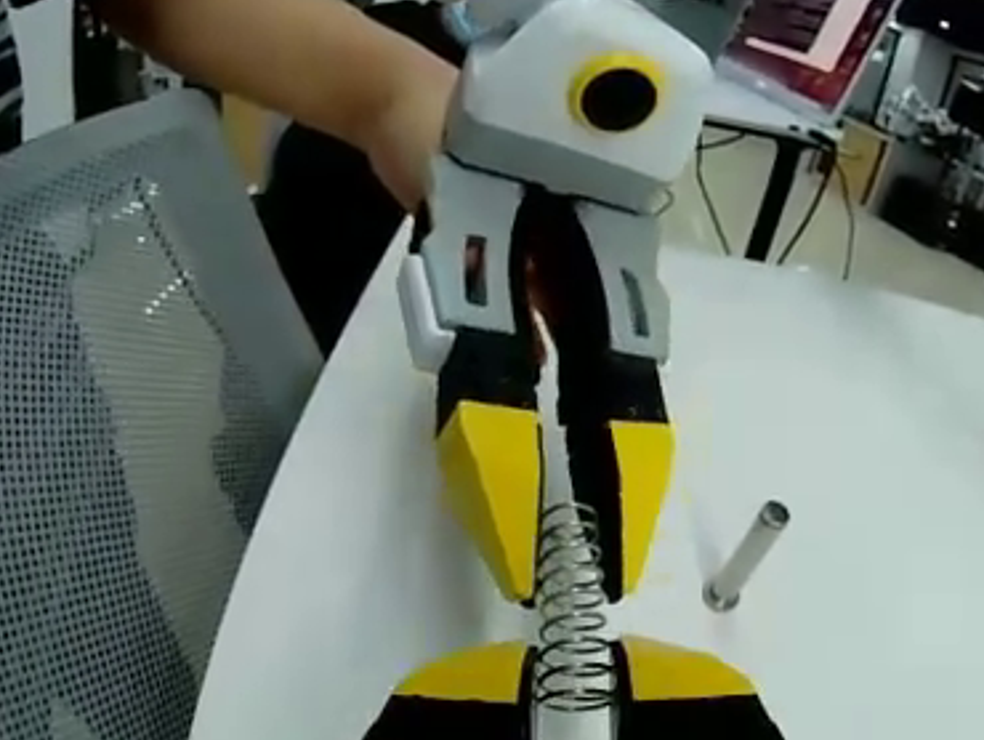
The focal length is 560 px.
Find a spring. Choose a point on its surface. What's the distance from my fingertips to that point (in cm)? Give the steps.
Where the fingertips would meet: pixel (569, 659), depth ≈ 12.5 cm
Spring: pixel (575, 672), depth ≈ 12.0 cm
Ahead = object depth − fingertip depth = 12.0 − 12.5 = -0.5 cm
Right of the fingertips ≈ 0.1 cm
Down from the fingertips ≈ 0.1 cm
Straight-line distance = √(ahead² + right² + down²) = √((-0.5)² + 0.1² + 0.1²) = 0.5 cm
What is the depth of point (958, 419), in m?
0.377
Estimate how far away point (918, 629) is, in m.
0.217
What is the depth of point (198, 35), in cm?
19.9
